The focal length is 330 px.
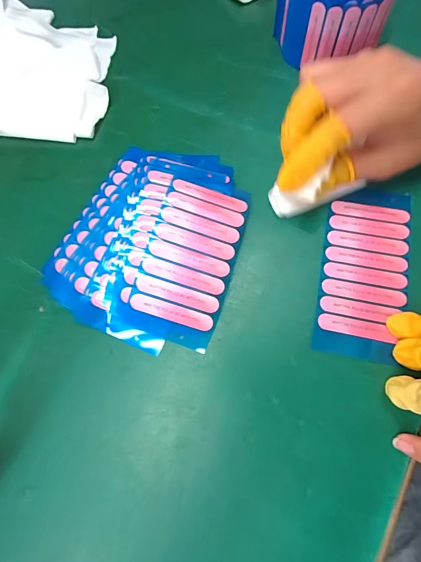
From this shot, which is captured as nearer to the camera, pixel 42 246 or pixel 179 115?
pixel 42 246

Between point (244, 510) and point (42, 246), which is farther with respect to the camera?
point (42, 246)

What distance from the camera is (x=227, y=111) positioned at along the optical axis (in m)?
0.27

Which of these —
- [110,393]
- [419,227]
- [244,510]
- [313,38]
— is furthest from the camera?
[313,38]

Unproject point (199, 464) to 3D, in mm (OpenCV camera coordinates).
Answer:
(-6, 103, 186)

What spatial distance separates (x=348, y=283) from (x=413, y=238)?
0.183ft

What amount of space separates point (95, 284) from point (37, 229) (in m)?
0.07

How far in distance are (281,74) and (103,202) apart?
0.598 feet

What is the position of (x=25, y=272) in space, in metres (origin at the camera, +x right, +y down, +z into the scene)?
(-0.128, -0.006, 0.230)

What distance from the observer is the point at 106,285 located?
0.21 metres

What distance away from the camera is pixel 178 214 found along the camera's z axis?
0.21 meters

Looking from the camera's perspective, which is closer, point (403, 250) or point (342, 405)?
point (342, 405)

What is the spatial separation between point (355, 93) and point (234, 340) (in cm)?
15.6

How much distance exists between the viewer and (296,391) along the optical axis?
19.6cm

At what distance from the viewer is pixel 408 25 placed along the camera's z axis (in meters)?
0.27

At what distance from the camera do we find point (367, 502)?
0.577 ft

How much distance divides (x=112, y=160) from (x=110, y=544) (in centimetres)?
24.9

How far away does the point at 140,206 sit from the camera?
0.722 feet

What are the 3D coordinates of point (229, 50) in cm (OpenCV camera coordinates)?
(1.7, -20.3, 29.1)

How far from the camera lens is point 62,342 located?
0.21 meters

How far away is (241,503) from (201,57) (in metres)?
0.34

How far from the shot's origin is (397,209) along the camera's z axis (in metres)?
0.23

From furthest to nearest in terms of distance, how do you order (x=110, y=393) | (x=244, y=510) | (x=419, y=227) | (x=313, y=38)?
(x=313, y=38) → (x=419, y=227) → (x=110, y=393) → (x=244, y=510)
